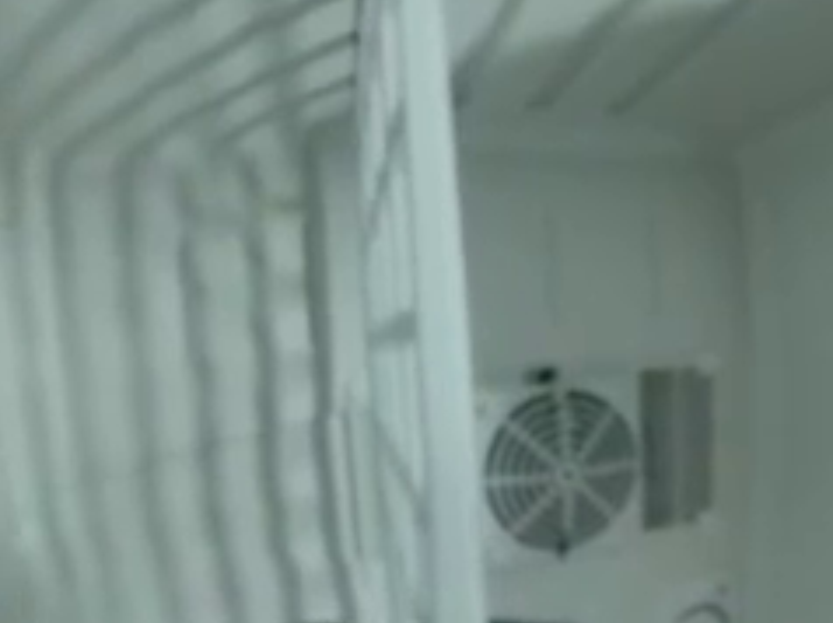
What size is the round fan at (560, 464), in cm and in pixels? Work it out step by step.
Actual size ≈ 8.5 cm
Edge pixels: (503, 534), (613, 402)
Size in pixels = √((613 − 503)² + (534 − 402)²) = 172 px
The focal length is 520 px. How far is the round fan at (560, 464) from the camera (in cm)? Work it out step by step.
Depth = focal length × actual size ÷ size in pixels = 520 × 8.5 ÷ 172 = 25.7 cm
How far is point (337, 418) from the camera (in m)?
0.238
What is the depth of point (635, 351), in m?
0.255
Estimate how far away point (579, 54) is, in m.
0.177
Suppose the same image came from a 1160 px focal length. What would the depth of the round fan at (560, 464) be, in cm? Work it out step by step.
Depth = focal length × actual size ÷ size in pixels = 1160 × 8.5 ÷ 172 = 57.3 cm
